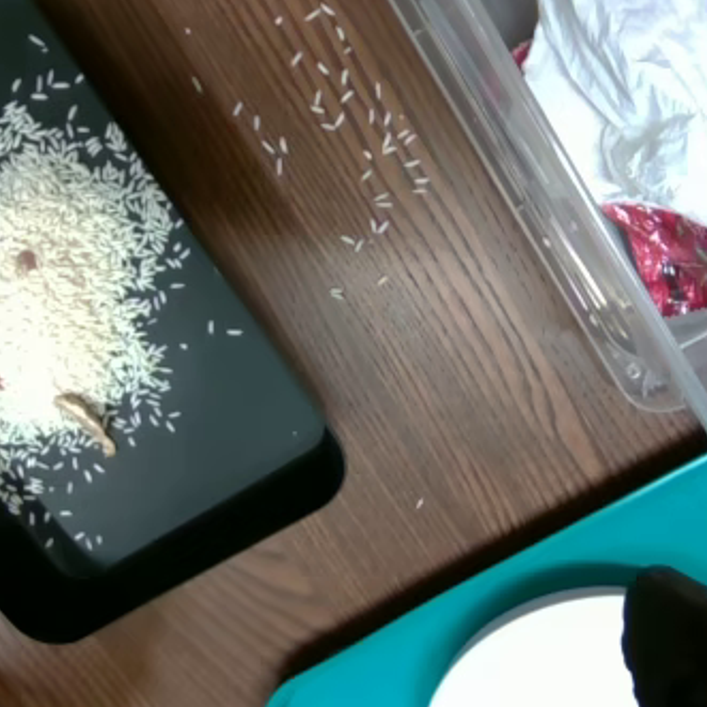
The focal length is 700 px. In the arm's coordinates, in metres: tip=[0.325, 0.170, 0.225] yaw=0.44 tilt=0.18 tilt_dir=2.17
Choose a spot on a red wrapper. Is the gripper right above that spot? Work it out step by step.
Red wrapper: at (676, 248)
Where the gripper would land: (311, 281)
Error right in the image ≈ 0.149 m
Error up in the image ≈ 0.021 m
Image right, in the arm's axes = (cos(yaw), sin(yaw)) = (cos(0.44), sin(0.44)) = (0.905, 0.426)
Image up, in the arm's axes = (-sin(yaw), cos(yaw)) = (-0.426, 0.905)
Move = error right * image right + error up * image up = 0.149 * (0.905, 0.426) + 0.021 * (-0.426, 0.905) = (0.126, 0.082) m
New position = tip + move = (0.325, 0.170) + (0.126, 0.082) = (0.451, 0.252) m
Distance to move = sqrt(0.126^2 + 0.082^2) = 0.150 m
Lined up (within 0.02 m)? 0.150 >= 0.02, so no
